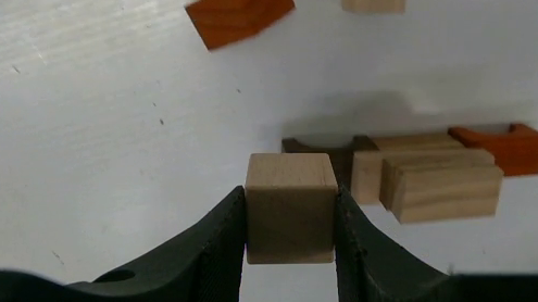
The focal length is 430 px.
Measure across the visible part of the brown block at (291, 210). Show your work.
True size ~ 3.8 cm
Edge pixels: (291, 154), (291, 262)
Size in pixels = 262 - 154 = 108 px
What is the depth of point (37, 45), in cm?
23.8
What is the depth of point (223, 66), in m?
0.261
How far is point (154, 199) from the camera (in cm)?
28.4
